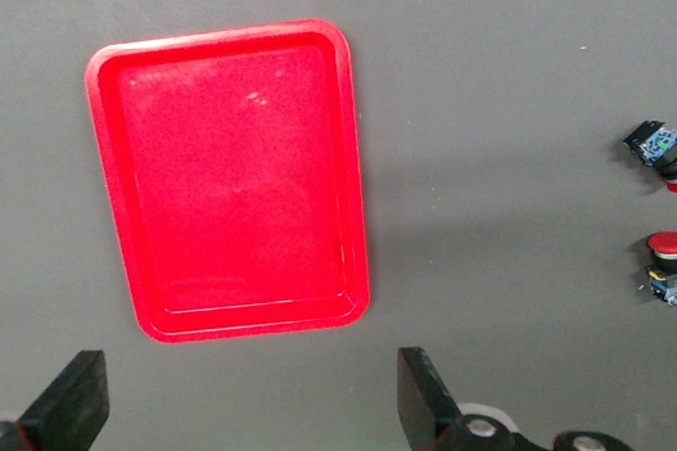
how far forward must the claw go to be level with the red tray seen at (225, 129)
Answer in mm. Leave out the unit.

379

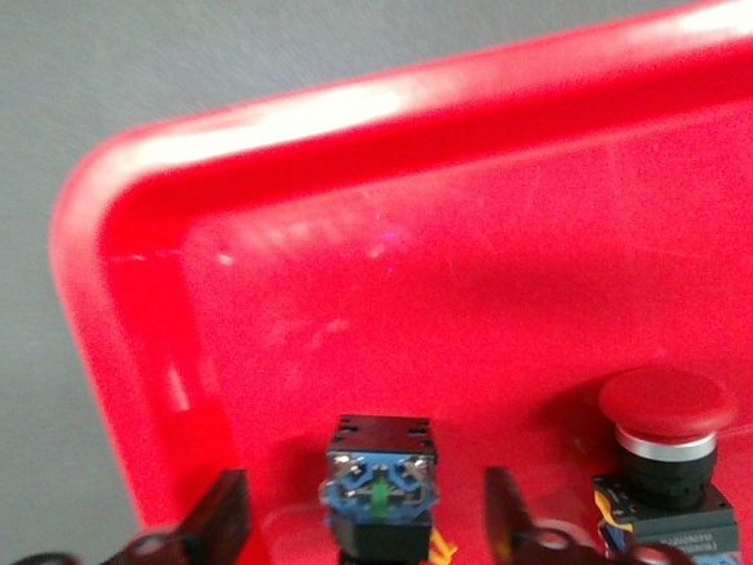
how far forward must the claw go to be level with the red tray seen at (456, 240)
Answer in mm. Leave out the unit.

11

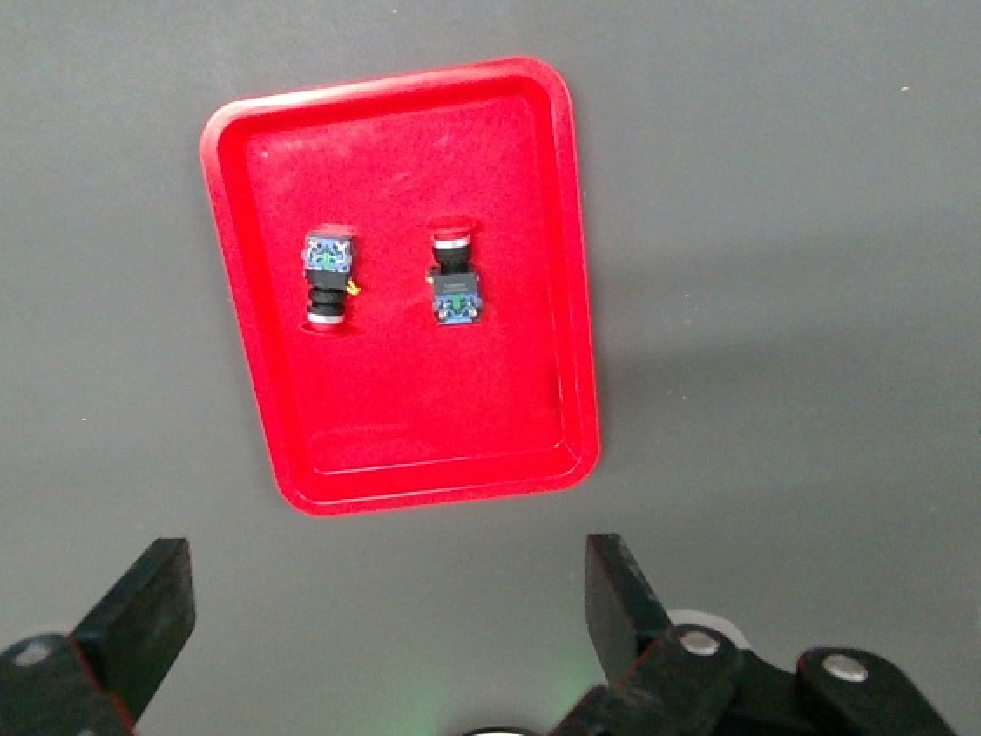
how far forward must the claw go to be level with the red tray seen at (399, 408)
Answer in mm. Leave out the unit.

397

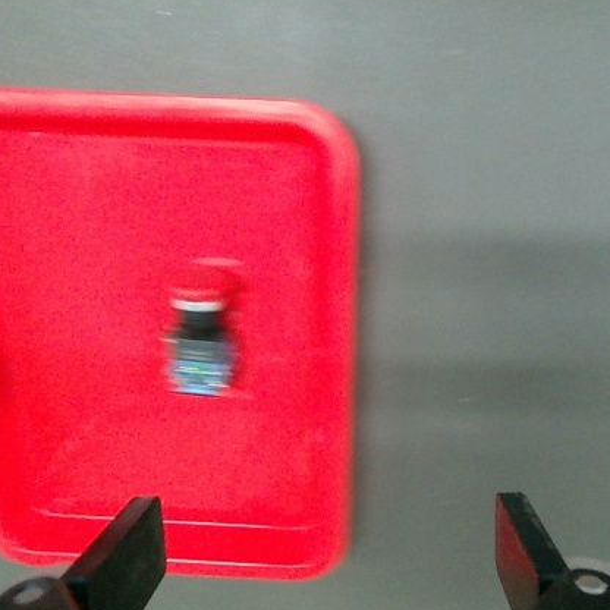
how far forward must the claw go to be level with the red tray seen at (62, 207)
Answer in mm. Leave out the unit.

207

